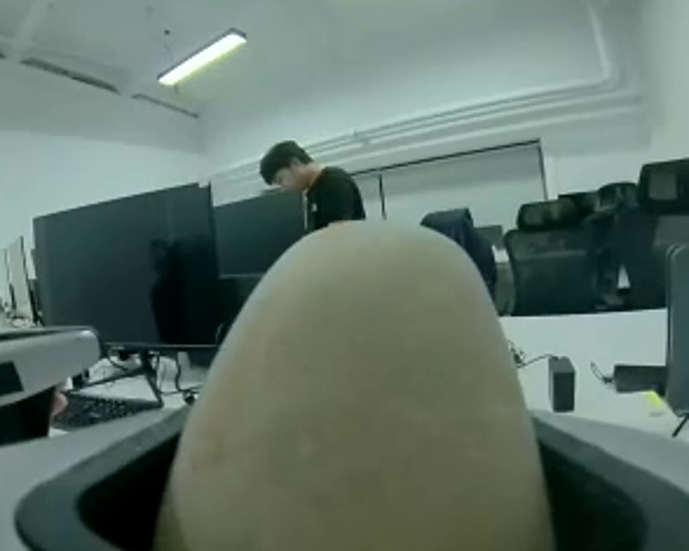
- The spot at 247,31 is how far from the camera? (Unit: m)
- 3.274 metres
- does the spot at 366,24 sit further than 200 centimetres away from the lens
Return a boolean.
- True
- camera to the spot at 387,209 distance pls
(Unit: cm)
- 410.5 centimetres
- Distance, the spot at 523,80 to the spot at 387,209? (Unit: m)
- 2.030 metres
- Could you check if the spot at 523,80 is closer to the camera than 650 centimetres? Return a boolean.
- True
